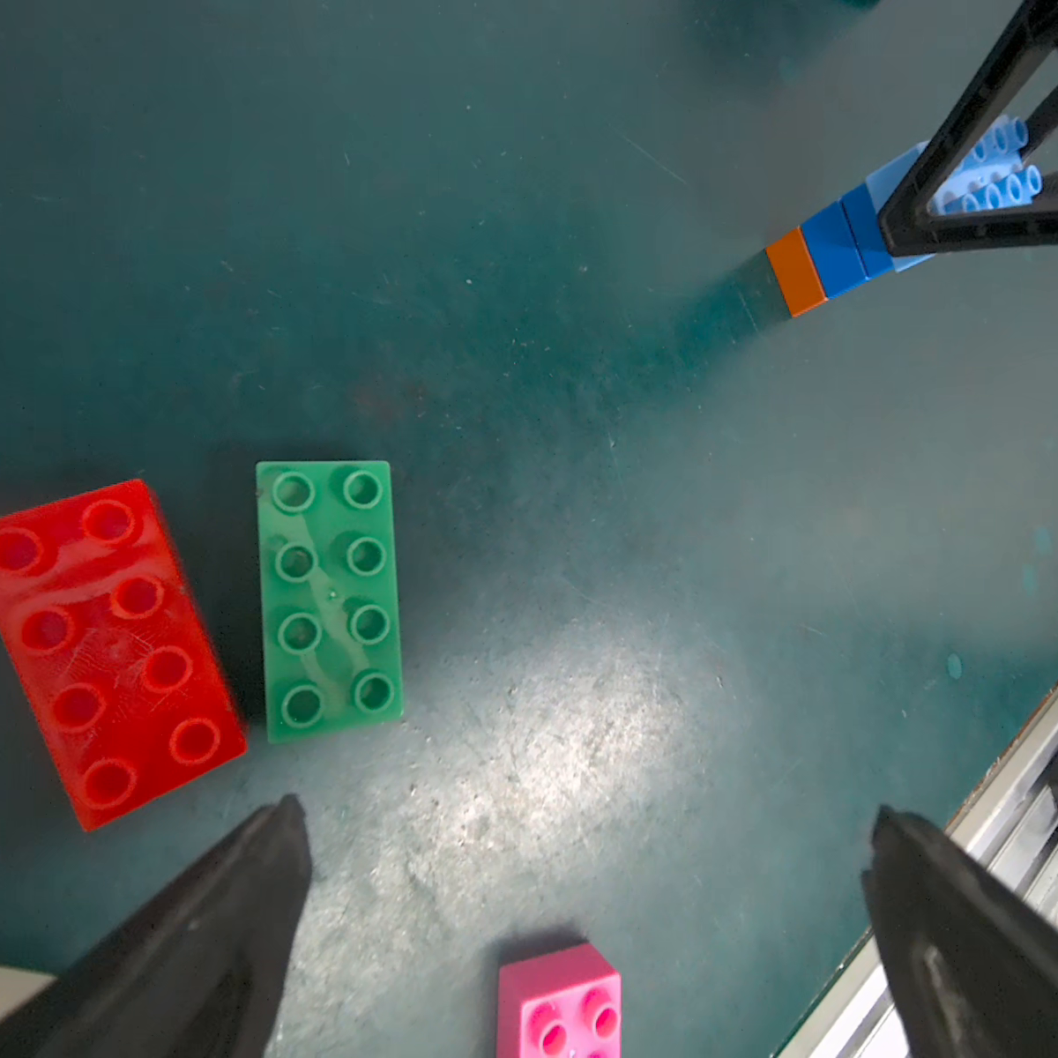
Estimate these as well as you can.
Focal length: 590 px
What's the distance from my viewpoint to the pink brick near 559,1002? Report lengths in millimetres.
161 millimetres
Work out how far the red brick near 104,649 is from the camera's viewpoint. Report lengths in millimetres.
125 millimetres
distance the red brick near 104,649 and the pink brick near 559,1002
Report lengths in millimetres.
141 millimetres
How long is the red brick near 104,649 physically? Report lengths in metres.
0.062 metres
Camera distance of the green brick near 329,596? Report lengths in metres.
0.145 metres
